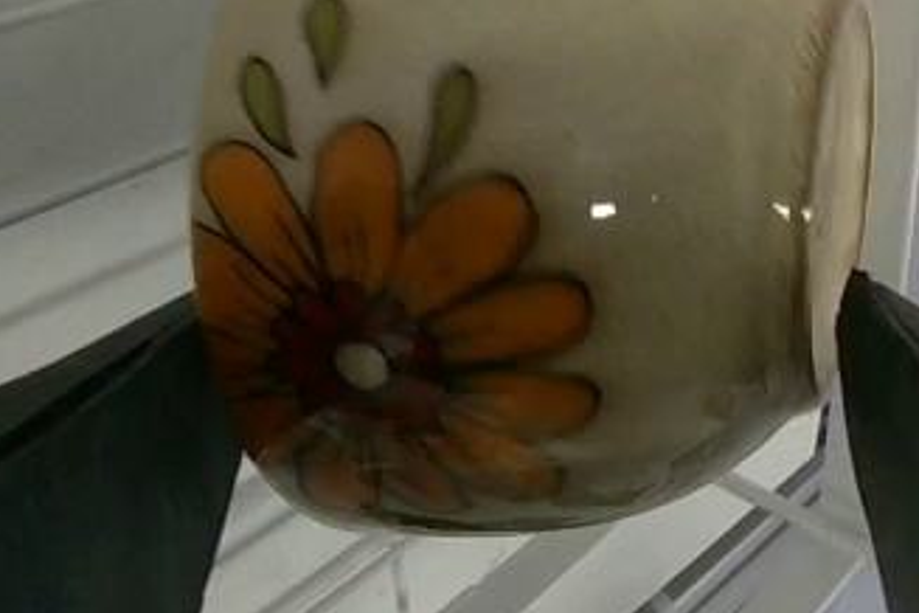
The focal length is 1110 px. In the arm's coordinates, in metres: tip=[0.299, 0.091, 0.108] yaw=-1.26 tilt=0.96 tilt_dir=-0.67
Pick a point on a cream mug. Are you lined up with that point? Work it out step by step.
Cream mug: pixel (541, 91)
Spot straight below the gripper: (545, 300)
Gap right in the picture ≈ -0.019 m
Gap up in the picture ≈ 0.039 m
Picture right, in the arm's axes = (cos(yaw), sin(yaw)) = (cos(-1.26), sin(-1.26)) = (0.306, -0.952)
Picture up, in the arm's axes = (-sin(yaw), cos(yaw)) = (0.952, 0.306)
Move = gap right * picture right + gap up * picture up = -0.019 * (0.306, -0.952) + 0.039 * (0.952, 0.306) = (0.031, 0.030) m
Goal = tip + move = (0.299, 0.091) + (0.031, 0.030) = (0.330, 0.121) m
Length of the move = sqrt(0.031^2 + 0.030^2) = 0.043 m
Lined up (within 0.02 m)? 0.043 >= 0.02, so no
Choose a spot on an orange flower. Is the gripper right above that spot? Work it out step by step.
Orange flower: pixel (372, 338)
Spot straight below the gripper: (545, 300)
Gap right in the picture ≈ -0.035 m
Gap up in the picture ≈ 0.013 m (as if seen from straight overhead; perspective puts the point's pixel below the landing spot)
Picture right, in the arm's axes = (cos(yaw), sin(yaw)) = (cos(-1.26), sin(-1.26)) = (0.306, -0.952)
Picture up, in the arm's axes = (-sin(yaw), cos(yaw)) = (0.952, 0.306)
Move = gap right * picture right + gap up * picture up = -0.035 * (0.306, -0.952) + 0.013 * (0.952, 0.306) = (0.002, 0.037) m
Goal = tip + move = (0.299, 0.091) + (0.002, 0.037) = (0.301, 0.128) m
Length of the move = sqrt(0.002^2 + 0.037^2) = 0.037 m
Lined up (within 0.02 m)? 0.037 >= 0.02, so no
